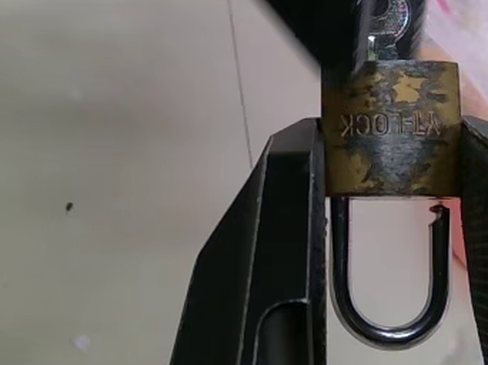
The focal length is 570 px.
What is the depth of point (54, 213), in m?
0.206
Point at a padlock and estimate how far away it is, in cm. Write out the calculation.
Position in the image: (393, 133)
Edges: (323, 129), (460, 129)
Span in pixels = 460 − 323 = 137 px
True span ≈ 2.3 cm
Depth = focal length × true span ÷ span in pixels = 570 × 2.3 ÷ 137 = 9.6 cm
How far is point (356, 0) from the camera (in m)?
0.096
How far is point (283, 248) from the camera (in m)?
0.066
